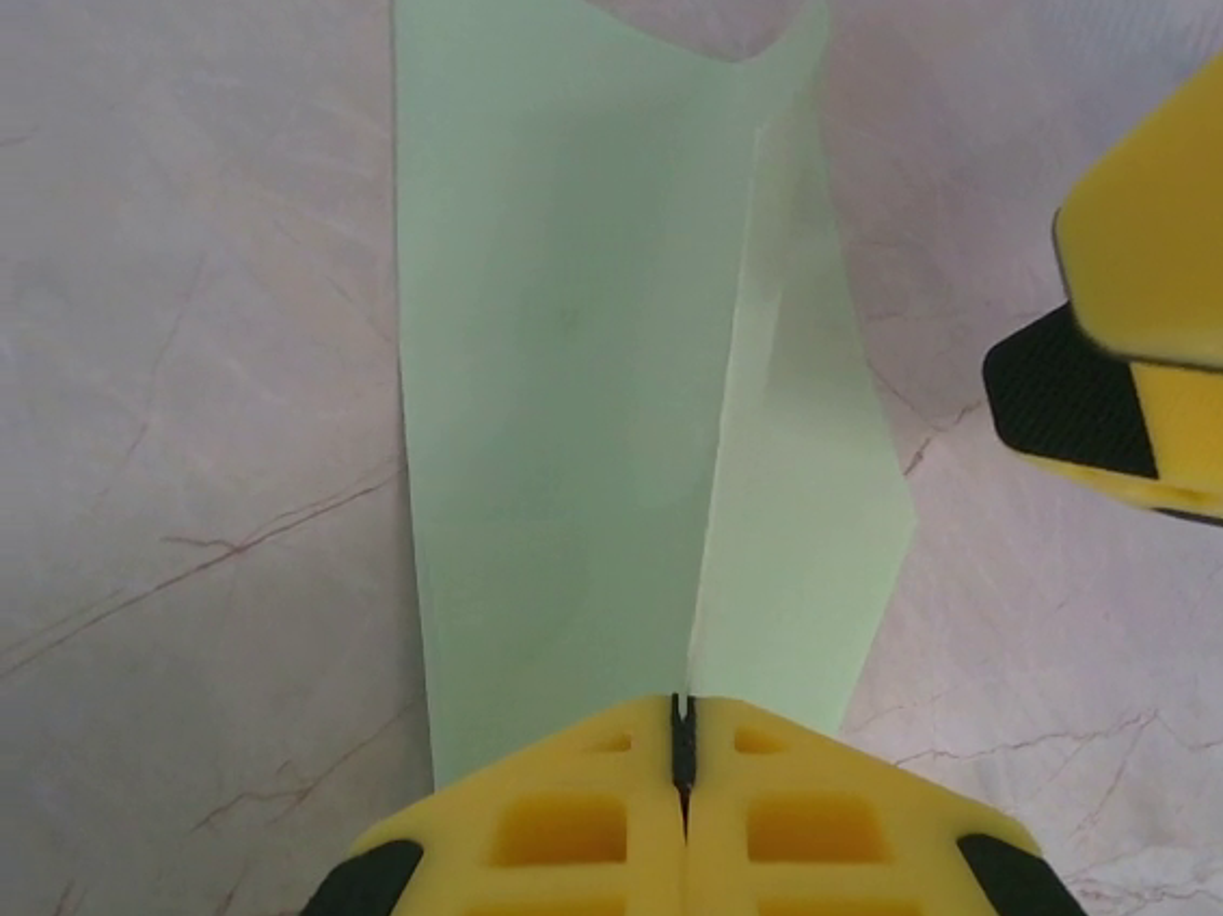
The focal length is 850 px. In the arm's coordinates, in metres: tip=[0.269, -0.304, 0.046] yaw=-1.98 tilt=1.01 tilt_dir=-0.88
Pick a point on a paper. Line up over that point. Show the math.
Paper: pixel (567, 379)
Where the gripper would land: (559, 754)
Error right in the image ≈ -0.003 m
Error up in the image ≈ 0.054 m
Image right, in the arm's axes = (cos(yaw), sin(yaw)) = (cos(-1.98), sin(-1.98)) = (-0.398, -0.917)
Image up, in the arm's axes = (-sin(yaw), cos(yaw)) = (0.917, -0.398)
Move = error right × image right + error up × image up = -0.003 × (-0.398, -0.917) + 0.054 × (0.917, -0.398) = (0.051, -0.019) m
New position = tip + move = (0.269, -0.304) + (0.051, -0.019) = (0.320, -0.323) m
Length of the move = √(0.051² + (-0.019)²) = 0.054 m
Lined up before the move (within 0.02 m)? 0.054 ≥ 0.02, so no
